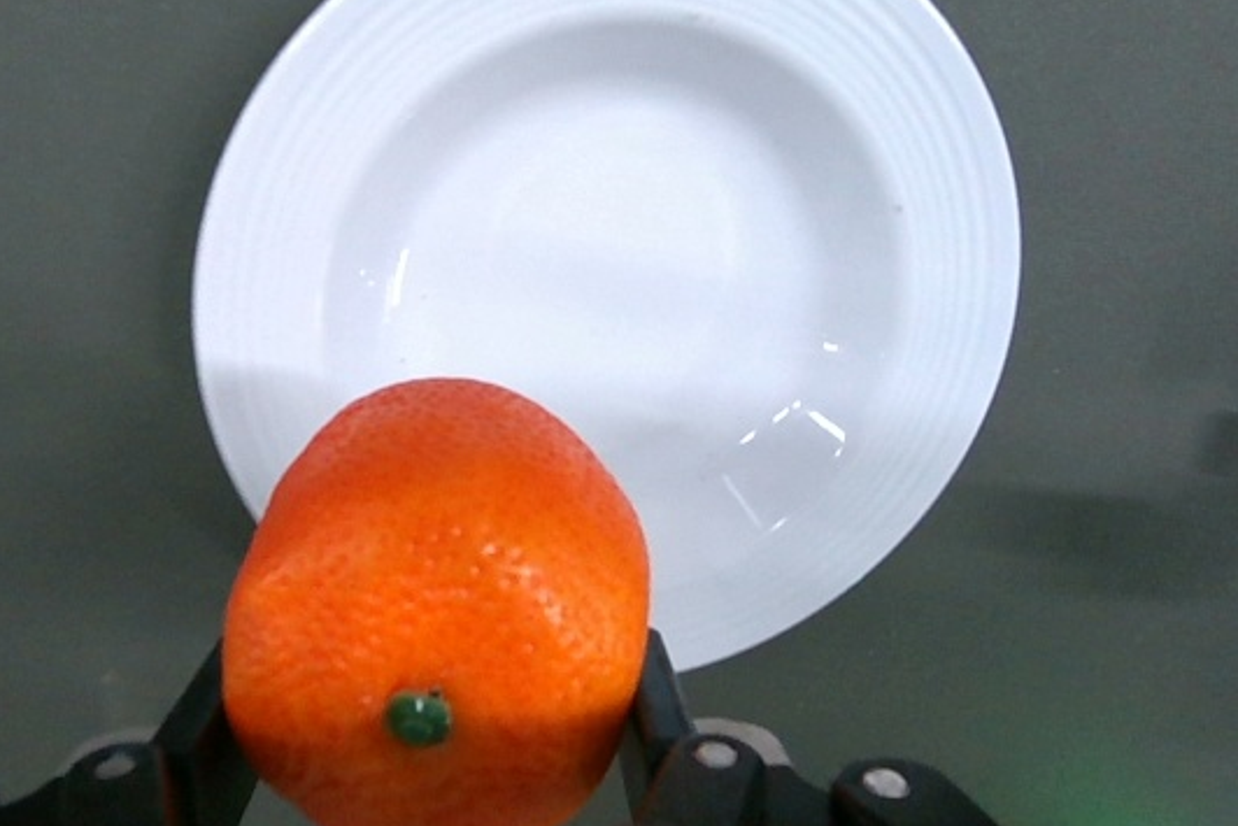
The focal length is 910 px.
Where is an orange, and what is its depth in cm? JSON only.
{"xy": [438, 610], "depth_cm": 11.3}
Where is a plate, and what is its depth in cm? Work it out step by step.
Location: (629, 150)
Endpoints: (247, 107), (997, 379)
Size in the image = √((997 − 247)² + (379 − 107)²) = 798 px
Actual size ≈ 21.5 cm
Distance from the camera = focal length × actual size / size in the image = 910 × 21.5 / 798 = 24.5 cm
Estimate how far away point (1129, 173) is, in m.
0.28
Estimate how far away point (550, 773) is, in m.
0.12
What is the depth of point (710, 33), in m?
0.22
